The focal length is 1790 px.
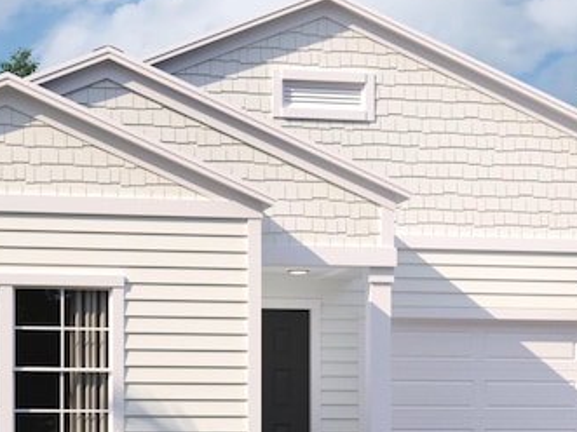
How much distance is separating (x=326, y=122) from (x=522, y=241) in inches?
114

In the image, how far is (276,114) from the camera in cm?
2269

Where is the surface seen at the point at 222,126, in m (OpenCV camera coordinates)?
(-0.75, -1.01, 20.27)

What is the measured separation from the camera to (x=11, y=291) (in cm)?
1846

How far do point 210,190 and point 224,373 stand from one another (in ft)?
6.41

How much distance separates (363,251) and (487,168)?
9.58 ft

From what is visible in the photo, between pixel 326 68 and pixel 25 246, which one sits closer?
pixel 25 246

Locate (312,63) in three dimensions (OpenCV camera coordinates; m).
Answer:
(0.31, -1.95, 22.96)

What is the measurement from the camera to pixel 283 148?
20.3m

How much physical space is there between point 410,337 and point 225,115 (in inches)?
143

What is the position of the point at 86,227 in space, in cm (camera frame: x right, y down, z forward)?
(-212, 12, 1875)

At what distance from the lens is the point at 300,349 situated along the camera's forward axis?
70.2ft

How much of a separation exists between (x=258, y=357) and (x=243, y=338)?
0.28m

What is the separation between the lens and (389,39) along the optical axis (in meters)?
23.0

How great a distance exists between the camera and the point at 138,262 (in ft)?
61.8

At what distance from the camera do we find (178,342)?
18.8 m

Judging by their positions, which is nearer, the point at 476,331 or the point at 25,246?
the point at 25,246

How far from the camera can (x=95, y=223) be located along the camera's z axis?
18764 mm

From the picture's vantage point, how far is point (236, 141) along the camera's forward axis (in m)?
20.3

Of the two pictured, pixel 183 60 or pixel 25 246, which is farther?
pixel 183 60

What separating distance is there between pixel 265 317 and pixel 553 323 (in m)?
3.64
